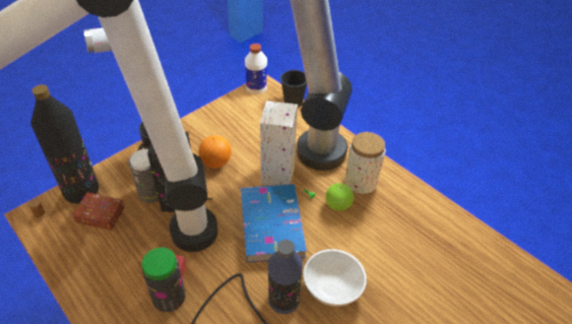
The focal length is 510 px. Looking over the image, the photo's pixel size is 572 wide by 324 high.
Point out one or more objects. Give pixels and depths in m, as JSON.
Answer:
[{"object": "box", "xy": [98, 211], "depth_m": 1.123}, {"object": "bottle", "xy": [285, 279], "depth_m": 0.907}]

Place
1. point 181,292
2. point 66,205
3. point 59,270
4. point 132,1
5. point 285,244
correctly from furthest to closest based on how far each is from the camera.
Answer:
1. point 66,205
2. point 59,270
3. point 181,292
4. point 285,244
5. point 132,1

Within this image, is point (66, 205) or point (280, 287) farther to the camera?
point (66, 205)

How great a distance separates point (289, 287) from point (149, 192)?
418 mm

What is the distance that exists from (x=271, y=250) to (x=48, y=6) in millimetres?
645

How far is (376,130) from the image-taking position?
8.216 ft

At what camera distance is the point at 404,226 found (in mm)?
1155

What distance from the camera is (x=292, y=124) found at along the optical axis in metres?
1.081

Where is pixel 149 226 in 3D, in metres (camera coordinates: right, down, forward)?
(-0.310, 0.146, 1.135)

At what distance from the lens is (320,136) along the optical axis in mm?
1213

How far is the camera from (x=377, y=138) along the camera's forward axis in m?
1.153

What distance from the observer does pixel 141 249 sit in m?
1.091

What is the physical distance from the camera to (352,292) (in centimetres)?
102.7

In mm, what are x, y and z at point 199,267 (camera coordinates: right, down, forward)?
(-183, 223, 1066)

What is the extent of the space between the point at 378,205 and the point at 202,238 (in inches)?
16.27

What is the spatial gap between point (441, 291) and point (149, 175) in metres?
0.656

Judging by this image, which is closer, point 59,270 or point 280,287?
point 280,287

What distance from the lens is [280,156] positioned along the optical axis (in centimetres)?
114.5
